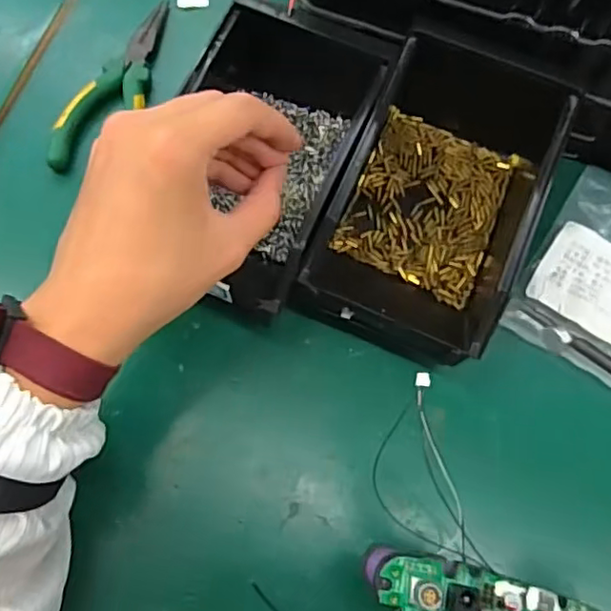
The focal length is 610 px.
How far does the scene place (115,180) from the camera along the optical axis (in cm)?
24.6

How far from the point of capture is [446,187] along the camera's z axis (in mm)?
410

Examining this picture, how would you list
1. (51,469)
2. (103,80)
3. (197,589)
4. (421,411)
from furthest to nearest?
1. (103,80)
2. (421,411)
3. (197,589)
4. (51,469)

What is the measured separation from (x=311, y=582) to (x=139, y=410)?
133mm

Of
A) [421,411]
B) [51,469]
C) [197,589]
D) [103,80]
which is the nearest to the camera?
[51,469]

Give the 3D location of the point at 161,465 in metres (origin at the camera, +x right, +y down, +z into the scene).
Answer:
(-0.083, 0.090, 0.345)

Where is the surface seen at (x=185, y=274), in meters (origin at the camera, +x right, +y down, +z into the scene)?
(-0.054, -0.014, 0.269)

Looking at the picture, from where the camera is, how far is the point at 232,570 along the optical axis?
334 mm

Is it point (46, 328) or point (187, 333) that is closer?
point (46, 328)

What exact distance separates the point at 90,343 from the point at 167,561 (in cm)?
14.6

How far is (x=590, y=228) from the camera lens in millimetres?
401

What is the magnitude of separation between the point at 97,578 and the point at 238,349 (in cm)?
14.4

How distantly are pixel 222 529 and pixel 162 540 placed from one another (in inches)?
1.30

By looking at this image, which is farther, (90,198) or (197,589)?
(197,589)

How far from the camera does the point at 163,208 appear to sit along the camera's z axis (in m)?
0.250

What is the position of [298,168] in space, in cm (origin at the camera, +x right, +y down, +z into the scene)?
(-0.5, -9.1, 39.8)

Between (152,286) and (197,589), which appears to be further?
(197,589)

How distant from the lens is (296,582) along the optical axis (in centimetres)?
33.4

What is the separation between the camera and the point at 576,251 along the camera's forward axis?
399 millimetres

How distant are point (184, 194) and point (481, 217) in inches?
8.78

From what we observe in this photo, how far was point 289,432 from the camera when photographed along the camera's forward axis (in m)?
0.361

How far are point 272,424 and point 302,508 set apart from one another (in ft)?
0.160

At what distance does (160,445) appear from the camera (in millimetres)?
348
